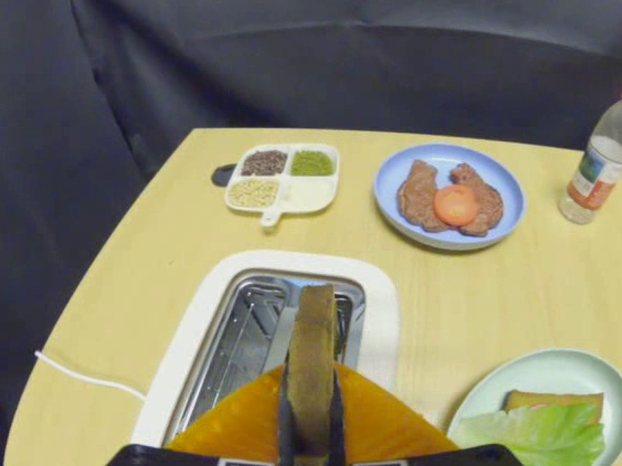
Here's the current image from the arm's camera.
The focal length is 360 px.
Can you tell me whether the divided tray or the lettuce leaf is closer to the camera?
lettuce leaf
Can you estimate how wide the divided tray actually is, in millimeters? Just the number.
156
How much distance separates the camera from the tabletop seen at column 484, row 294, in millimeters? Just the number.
352
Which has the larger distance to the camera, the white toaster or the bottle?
bottle
